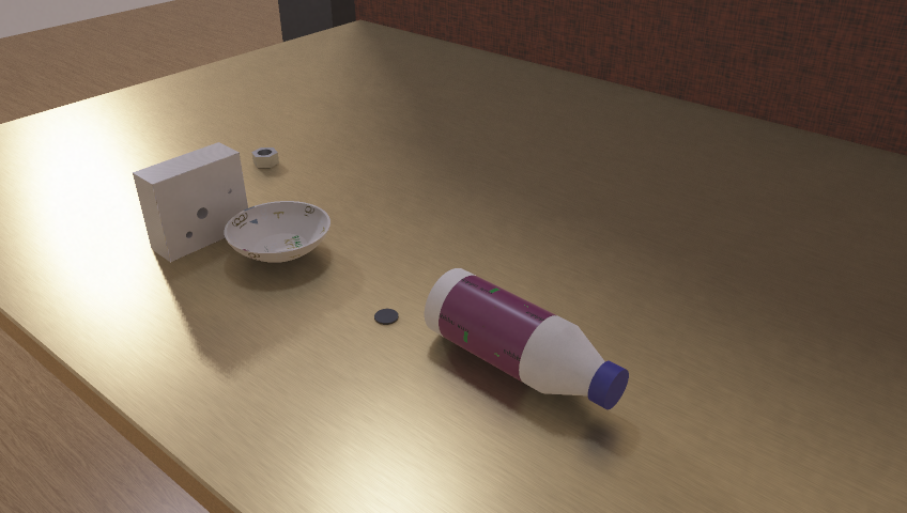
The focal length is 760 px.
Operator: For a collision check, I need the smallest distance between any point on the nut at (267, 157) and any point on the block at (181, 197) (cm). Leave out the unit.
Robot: 10.8
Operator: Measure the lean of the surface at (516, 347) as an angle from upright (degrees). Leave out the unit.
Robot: 28
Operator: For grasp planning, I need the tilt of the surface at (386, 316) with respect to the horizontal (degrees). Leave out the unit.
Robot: 1
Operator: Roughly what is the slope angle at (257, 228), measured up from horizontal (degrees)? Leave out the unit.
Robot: 40
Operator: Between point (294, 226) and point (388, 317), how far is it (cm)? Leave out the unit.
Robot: 16.7
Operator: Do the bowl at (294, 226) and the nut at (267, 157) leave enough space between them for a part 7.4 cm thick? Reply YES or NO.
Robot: YES.
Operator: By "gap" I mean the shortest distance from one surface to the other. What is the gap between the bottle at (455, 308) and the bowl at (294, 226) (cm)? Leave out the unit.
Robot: 14.4
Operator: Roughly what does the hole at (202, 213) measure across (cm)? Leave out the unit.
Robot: 1.1
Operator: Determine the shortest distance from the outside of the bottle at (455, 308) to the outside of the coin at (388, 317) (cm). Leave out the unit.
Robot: 3.7
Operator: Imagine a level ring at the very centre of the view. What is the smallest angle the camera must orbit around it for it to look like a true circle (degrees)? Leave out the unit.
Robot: 58
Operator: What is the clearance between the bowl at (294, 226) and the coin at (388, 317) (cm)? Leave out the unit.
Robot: 9.2
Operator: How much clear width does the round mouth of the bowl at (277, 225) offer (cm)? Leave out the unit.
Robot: 9.0
